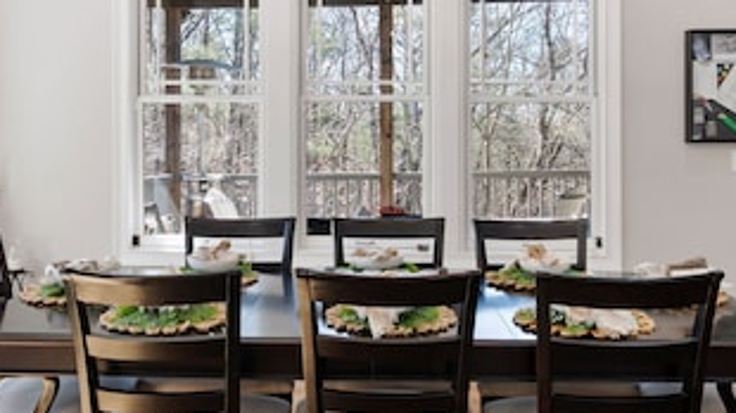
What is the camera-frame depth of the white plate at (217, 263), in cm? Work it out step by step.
Edges: (186, 263), (242, 261)
Real size across the line of sight ~ 19.9 cm
Size in the image = sqrt((242 - 186)**2 + (263 - 261)**2) = 56 px
Focal length ~ 730 px
Distance from the camera = focal length * real size / size in the image = 730 * 19.9 / 56 = 259.4 cm
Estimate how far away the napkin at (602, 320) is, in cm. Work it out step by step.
Edges: (565, 321), (639, 325)
Real size across the line of sight ~ 19.5 cm
Size in the image = sqrt((639 - 565)**2 + (325 - 321)**2) = 74 px
Distance from the camera = focal length * real size / size in the image = 730 * 19.5 / 74 = 192.4 cm
